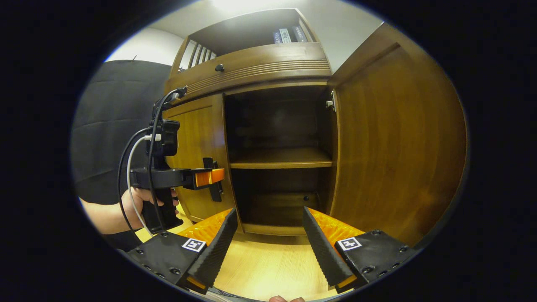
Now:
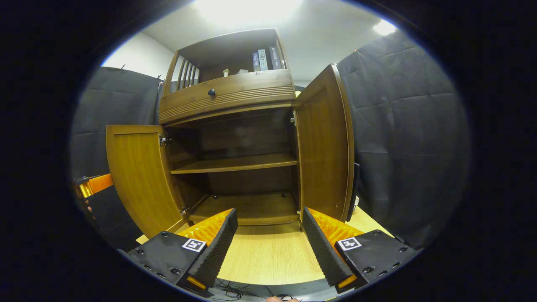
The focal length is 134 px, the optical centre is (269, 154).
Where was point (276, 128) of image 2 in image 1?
[304, 117]
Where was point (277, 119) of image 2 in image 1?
[307, 106]
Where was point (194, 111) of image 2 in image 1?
[199, 91]
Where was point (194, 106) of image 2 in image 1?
[199, 86]
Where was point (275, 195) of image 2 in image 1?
[295, 197]
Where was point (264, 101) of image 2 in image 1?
[289, 76]
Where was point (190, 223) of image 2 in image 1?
[193, 223]
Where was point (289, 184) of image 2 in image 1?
[314, 184]
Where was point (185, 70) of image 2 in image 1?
[198, 54]
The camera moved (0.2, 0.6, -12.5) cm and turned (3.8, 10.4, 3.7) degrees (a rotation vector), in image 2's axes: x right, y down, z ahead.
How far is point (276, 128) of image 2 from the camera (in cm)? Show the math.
Same point in image 1: (304, 117)
Lens distortion: too large to triangulate
Depth by eye ≈ 74.3 cm
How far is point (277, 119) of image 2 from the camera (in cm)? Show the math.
Same point in image 1: (307, 106)
Lens distortion: too large to triangulate
Depth by eye ≈ 73.5 cm
